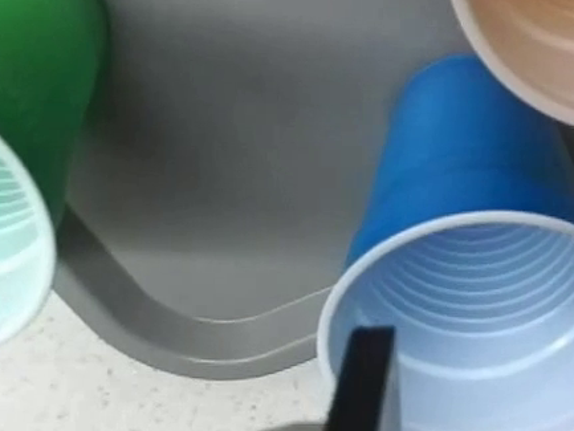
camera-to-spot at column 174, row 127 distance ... 0.366 metres.
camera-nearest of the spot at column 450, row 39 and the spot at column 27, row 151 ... The spot at column 27, row 151.
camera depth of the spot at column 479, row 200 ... 0.236 metres.
